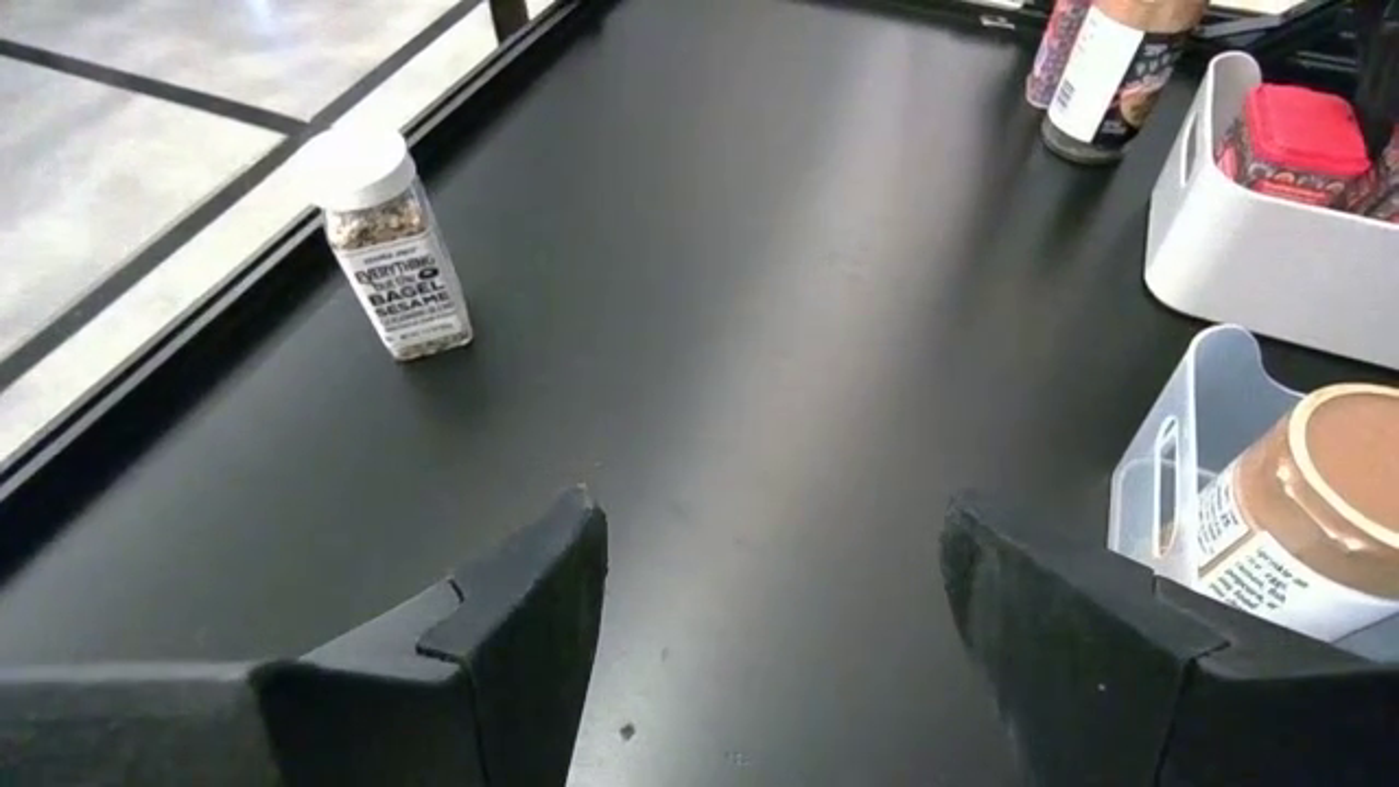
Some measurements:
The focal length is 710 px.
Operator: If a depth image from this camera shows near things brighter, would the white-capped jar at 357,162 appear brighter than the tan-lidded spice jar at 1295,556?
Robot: no
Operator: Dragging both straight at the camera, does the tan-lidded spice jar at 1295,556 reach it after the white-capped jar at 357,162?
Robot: no
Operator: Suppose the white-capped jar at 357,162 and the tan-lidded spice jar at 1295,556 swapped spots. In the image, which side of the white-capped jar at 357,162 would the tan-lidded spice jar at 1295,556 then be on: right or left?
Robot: left
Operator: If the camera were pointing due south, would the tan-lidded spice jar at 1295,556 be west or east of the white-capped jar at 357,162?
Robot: west
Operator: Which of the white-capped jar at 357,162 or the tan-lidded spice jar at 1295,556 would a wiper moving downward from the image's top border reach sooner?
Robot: the white-capped jar
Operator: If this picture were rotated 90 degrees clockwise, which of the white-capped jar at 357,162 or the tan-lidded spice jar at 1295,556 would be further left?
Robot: the tan-lidded spice jar
